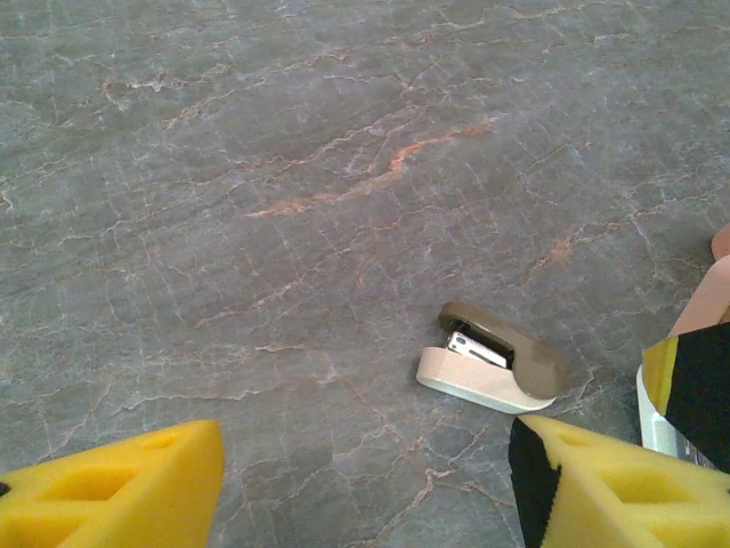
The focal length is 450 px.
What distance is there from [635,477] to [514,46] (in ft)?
1.157

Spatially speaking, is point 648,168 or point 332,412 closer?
point 332,412

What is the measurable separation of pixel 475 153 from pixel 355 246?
10.8 cm

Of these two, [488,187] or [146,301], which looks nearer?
[146,301]

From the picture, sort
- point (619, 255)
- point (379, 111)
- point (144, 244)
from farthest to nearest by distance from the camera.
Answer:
point (379, 111)
point (619, 255)
point (144, 244)

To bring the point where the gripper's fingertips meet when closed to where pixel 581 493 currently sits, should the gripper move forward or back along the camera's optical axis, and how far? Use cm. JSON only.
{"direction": "back", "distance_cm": 3.0}

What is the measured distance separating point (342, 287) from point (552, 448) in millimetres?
178

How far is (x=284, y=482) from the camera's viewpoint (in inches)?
8.02

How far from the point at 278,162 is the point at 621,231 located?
22.0cm

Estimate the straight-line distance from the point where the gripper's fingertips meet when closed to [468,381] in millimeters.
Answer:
127

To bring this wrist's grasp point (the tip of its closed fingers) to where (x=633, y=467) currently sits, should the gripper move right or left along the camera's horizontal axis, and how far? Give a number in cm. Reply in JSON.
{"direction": "right", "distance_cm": 4.2}

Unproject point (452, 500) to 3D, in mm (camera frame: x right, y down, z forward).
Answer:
(43, 105, 208)

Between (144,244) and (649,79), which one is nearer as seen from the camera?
(144,244)

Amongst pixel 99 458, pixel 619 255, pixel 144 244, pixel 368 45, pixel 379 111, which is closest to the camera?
pixel 99 458

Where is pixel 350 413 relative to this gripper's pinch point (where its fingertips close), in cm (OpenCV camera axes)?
(-0.5, 3.3, 12.6)

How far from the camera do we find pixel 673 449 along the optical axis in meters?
0.218

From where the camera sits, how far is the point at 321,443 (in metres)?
0.212

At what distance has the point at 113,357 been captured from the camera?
0.217 meters

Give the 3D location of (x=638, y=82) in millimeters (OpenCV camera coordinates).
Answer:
(215, -148, 343)

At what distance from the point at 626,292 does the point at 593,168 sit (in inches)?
3.57

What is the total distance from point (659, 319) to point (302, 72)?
0.275 metres

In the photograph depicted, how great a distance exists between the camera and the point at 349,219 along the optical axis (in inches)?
10.39

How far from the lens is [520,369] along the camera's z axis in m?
0.210

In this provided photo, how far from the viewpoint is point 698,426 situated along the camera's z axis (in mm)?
169

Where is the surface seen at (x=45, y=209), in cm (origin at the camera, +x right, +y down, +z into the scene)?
(-17.3, -3.6, 24.5)

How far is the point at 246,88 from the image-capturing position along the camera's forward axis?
0.296m

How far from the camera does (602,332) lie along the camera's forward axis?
9.94 inches
